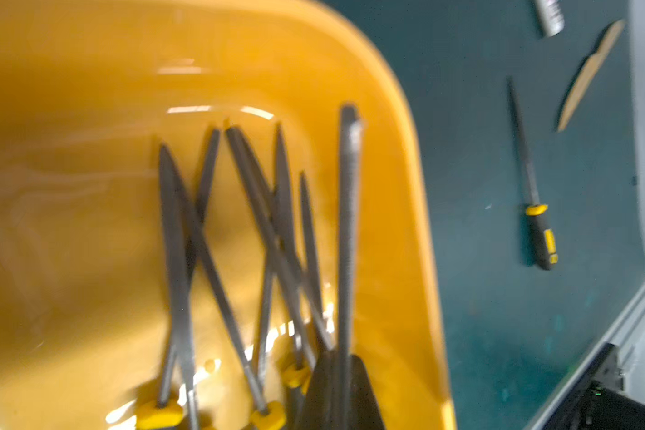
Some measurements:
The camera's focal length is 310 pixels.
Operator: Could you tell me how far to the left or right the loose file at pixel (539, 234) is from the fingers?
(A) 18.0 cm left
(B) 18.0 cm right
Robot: B
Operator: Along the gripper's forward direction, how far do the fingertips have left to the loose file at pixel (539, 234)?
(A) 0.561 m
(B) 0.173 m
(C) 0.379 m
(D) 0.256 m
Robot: B
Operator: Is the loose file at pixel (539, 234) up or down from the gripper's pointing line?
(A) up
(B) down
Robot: B
